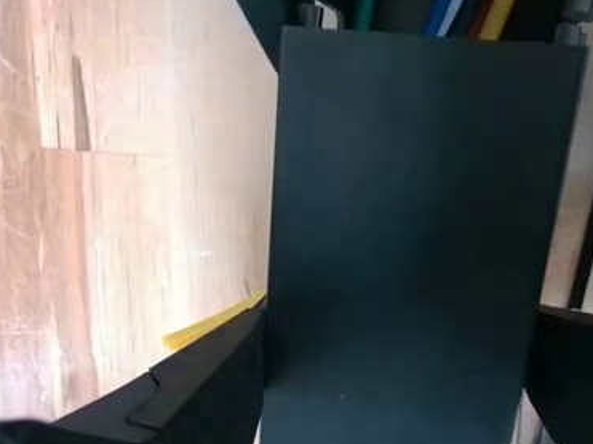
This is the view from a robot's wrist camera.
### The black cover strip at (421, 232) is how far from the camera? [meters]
Depth: 0.088 meters.

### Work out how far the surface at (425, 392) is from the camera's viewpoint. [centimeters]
9.3 centimeters or so.

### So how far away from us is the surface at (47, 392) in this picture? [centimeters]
Roughly 18.7 centimeters from the viewpoint.

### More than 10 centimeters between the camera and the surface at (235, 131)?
Yep.

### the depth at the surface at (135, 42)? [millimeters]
Maybe 152 millimeters.

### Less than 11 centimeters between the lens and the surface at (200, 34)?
Nope.

